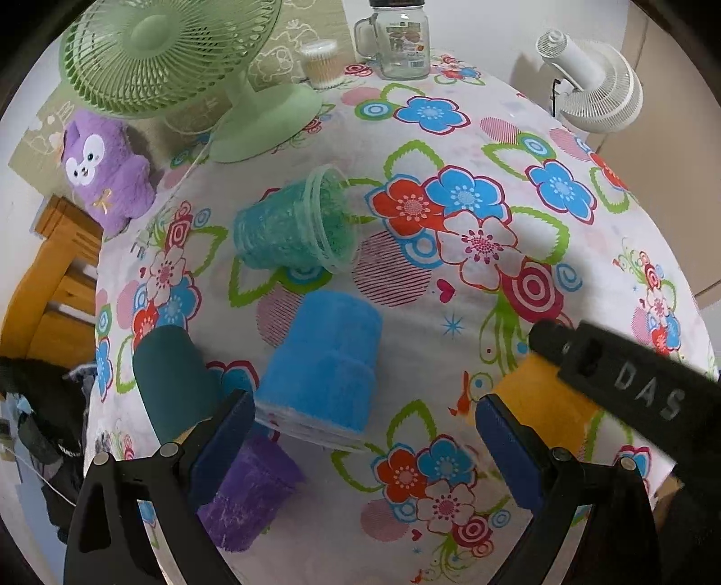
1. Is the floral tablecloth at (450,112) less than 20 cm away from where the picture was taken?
No
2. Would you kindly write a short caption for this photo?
A gripper reaches over colourful cups scattered across a flowery tablecloth.
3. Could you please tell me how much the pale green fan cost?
I'm afraid the photo can't show what the fan cost.
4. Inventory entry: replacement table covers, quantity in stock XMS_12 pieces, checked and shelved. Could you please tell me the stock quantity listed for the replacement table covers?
The listed stock quantity is XMS_12 pieces.
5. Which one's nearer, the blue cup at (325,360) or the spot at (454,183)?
The blue cup at (325,360)
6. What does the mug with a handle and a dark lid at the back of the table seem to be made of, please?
It seems to be made of clear glass.
